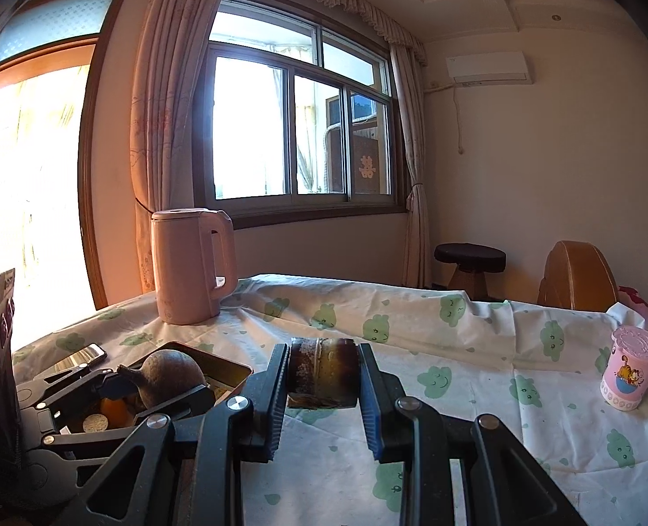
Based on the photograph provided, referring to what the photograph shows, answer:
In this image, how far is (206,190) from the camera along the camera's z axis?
47.31 inches

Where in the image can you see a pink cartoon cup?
[630, 367]

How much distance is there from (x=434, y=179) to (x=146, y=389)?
2693 millimetres

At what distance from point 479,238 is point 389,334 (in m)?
2.244

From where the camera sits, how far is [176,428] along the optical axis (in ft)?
0.208

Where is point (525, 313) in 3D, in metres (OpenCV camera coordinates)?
(0.315, 0.073, 0.333)

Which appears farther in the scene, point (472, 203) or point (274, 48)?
point (472, 203)

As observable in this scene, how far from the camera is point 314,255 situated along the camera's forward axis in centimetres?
167.8

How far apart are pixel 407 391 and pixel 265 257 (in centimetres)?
123.8

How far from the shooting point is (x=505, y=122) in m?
1.761

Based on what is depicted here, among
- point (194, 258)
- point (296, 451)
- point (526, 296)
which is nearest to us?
point (296, 451)

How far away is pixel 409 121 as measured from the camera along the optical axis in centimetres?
204.7

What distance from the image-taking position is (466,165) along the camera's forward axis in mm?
2146

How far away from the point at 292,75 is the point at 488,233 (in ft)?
6.640

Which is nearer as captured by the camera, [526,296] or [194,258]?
[194,258]

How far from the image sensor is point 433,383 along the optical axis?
29.3 centimetres

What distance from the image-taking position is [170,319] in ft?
1.518

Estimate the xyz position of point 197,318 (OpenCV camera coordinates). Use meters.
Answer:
(-0.246, 0.105, 0.478)
